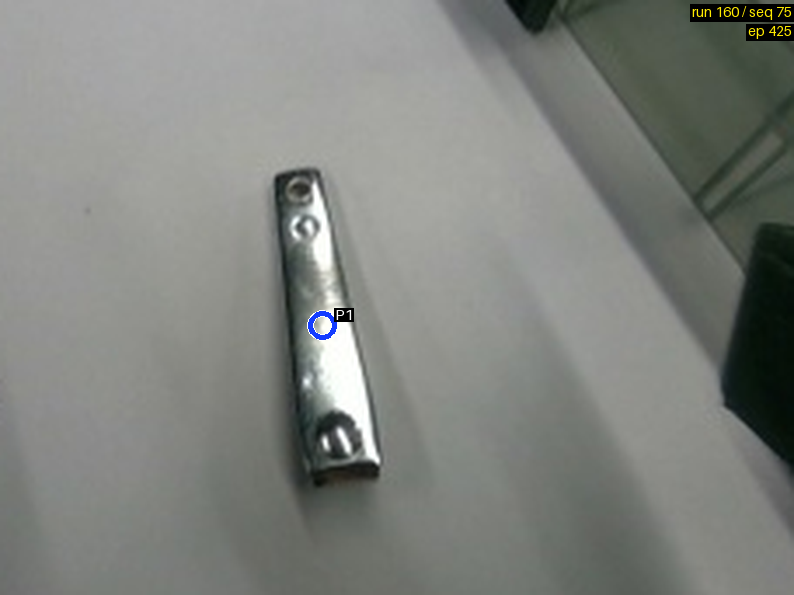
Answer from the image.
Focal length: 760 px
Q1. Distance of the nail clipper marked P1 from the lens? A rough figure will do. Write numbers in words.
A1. thirteen centimetres

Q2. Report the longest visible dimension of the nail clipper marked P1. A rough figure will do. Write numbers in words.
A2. six centimetres

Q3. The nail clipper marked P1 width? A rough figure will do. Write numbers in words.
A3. one centimetre

